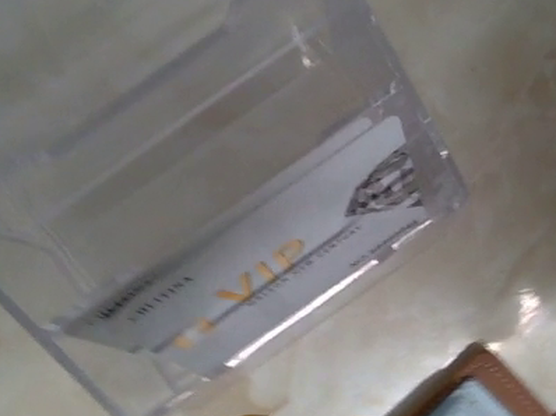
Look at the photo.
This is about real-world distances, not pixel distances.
Question: Please compute the straight-line distance between the spot at (454, 154) and the spot at (16, 265).
Answer: 5.6 inches

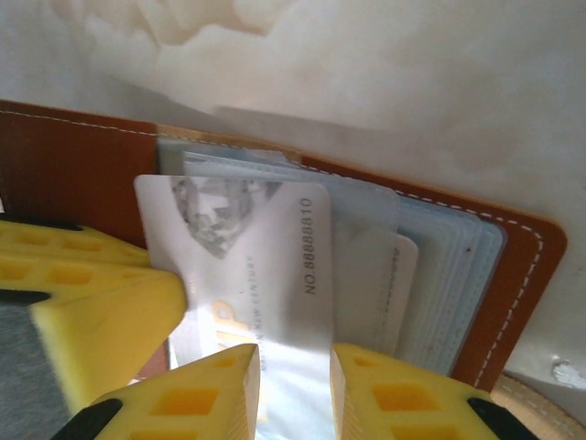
Question: Please compute the straight-line distance between the spot at (376, 198) and the pale credit card at (266, 248).
Answer: 1.2 inches

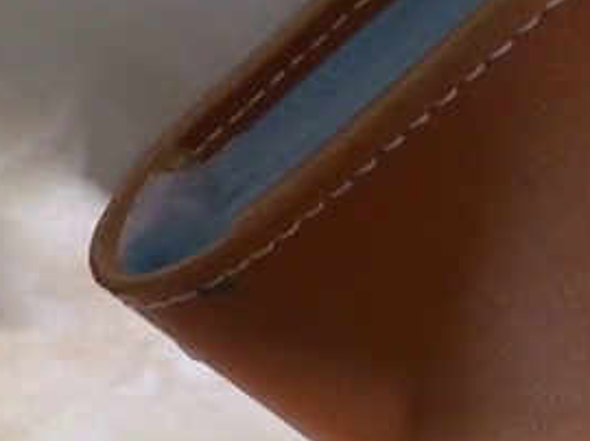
Question: Please compute the straight-line distance between the card holder at (543, 230) and the spot at (254, 328).
Answer: 1.2 inches

